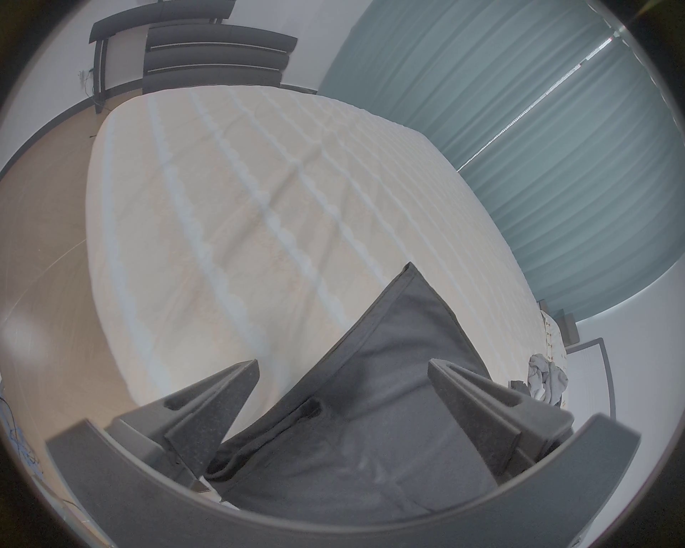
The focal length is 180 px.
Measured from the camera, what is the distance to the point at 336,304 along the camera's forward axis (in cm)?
18.2

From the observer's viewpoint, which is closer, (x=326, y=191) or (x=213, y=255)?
(x=213, y=255)

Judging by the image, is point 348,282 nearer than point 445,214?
Yes

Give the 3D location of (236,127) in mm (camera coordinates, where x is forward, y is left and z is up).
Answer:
(208, 157, 220)

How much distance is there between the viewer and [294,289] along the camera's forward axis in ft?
0.54

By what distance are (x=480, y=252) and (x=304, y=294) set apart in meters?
0.55

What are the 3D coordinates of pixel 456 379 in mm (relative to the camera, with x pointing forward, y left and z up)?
(65, -50, -46)

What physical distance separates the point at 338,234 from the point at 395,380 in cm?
17.3

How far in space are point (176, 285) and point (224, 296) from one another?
0.04m

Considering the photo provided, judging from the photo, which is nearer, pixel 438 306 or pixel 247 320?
pixel 247 320

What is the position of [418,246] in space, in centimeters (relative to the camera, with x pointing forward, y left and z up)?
(29.6, -13.0, 4.7)

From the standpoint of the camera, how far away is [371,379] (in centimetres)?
15.6

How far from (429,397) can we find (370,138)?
560mm

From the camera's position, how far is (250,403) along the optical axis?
11.1 cm

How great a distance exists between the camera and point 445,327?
23.2cm

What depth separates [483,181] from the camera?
1082 mm

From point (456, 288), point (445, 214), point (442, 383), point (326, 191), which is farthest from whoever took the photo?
point (445, 214)

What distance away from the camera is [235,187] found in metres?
0.17

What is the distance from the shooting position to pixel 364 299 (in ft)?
0.66

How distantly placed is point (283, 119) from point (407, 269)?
34.5 centimetres

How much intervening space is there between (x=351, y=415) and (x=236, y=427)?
91 mm

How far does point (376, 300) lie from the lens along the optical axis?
207 millimetres

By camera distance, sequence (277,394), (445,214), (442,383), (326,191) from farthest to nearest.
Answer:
(445,214)
(326,191)
(277,394)
(442,383)
